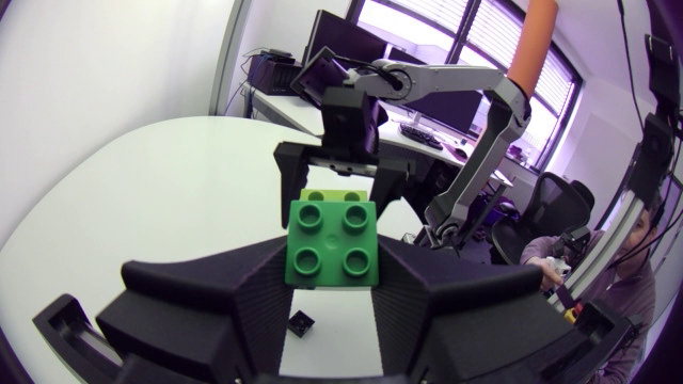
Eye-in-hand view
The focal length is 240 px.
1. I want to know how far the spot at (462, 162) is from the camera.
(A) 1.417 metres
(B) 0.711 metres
(A) 1.417 metres
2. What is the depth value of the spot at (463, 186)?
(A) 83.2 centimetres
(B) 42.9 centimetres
(B) 42.9 centimetres
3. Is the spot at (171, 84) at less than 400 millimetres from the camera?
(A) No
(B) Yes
(A) No
